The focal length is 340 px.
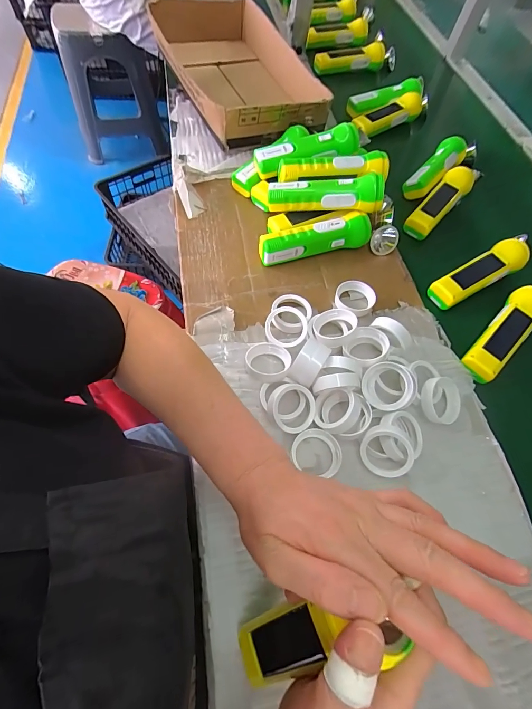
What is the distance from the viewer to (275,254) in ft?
1.515

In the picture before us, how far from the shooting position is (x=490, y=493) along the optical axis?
34.9 centimetres

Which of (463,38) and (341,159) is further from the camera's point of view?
(463,38)

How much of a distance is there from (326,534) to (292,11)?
87.8 centimetres

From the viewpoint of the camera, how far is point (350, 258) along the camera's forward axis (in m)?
0.501

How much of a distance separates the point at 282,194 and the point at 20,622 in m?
0.481

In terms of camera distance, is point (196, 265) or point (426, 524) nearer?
point (426, 524)

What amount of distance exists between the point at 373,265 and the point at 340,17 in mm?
663

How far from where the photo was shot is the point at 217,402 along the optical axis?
280 mm

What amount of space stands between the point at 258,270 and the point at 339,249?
125 millimetres

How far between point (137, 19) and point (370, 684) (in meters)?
1.534

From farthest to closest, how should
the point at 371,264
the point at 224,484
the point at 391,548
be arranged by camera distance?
the point at 371,264
the point at 224,484
the point at 391,548

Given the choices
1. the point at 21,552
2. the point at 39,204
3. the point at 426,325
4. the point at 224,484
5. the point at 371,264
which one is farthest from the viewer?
the point at 39,204

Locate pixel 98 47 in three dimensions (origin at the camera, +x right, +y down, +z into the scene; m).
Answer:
(-0.533, -0.976, 1.077)

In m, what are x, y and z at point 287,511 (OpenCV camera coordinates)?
(0.013, 0.096, 0.206)

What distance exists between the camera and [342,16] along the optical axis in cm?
74.5

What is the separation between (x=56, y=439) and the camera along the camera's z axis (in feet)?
0.639

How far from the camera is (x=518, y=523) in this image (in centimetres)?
33.6

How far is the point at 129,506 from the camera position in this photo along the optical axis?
0.678 ft

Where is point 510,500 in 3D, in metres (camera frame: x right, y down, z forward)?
(0.250, 0.150, 0.346)

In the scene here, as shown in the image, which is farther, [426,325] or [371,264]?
[371,264]

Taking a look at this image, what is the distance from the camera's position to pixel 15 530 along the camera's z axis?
6.02 inches

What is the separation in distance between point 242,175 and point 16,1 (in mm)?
1593
